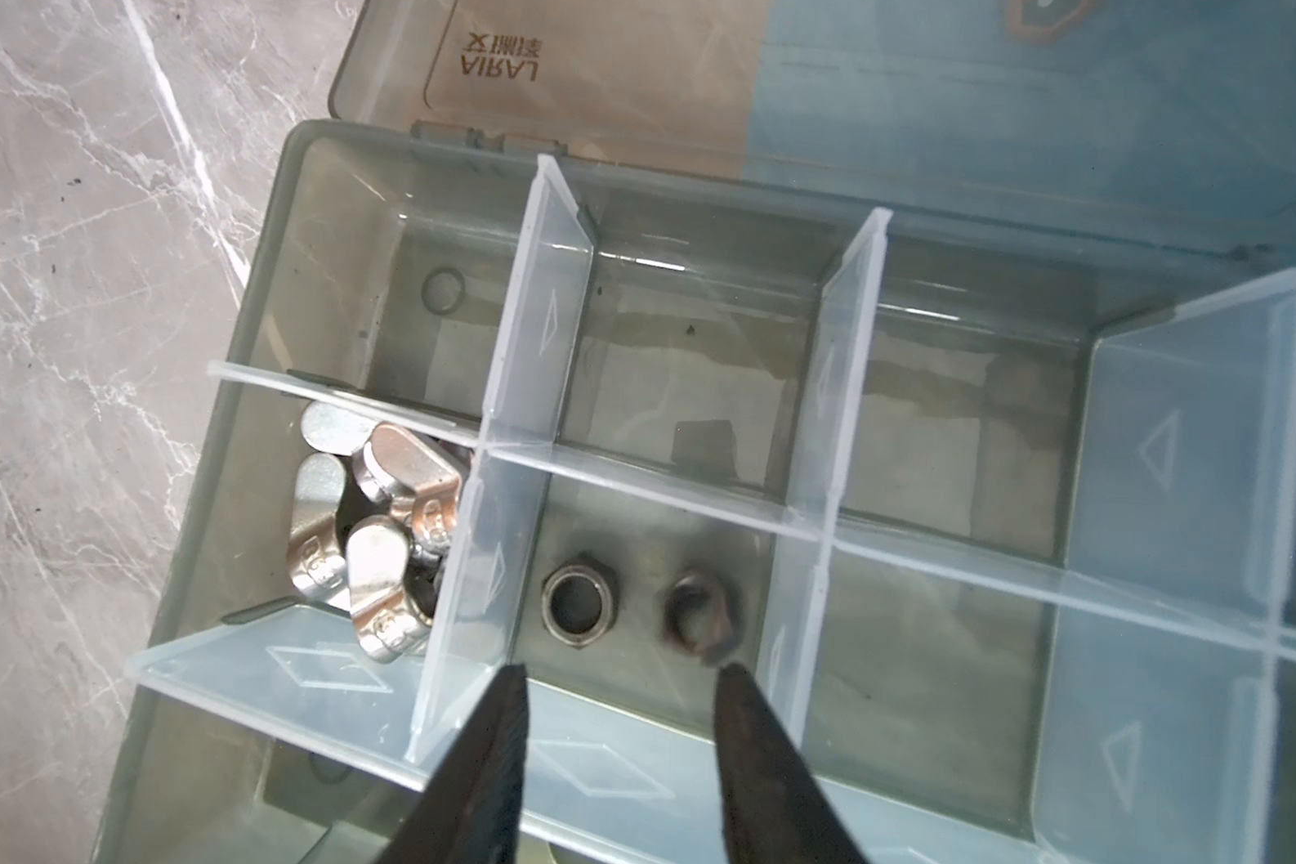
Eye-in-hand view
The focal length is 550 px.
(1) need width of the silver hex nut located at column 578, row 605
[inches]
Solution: The silver hex nut located at column 578, row 605: about 0.9 inches.
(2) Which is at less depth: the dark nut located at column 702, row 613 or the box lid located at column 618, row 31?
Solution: The dark nut is closest.
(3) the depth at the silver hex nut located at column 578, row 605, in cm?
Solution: Its depth is about 16.1 centimetres.
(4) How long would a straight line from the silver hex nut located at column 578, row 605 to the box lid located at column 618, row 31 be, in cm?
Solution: About 17.5 centimetres, straight-line.
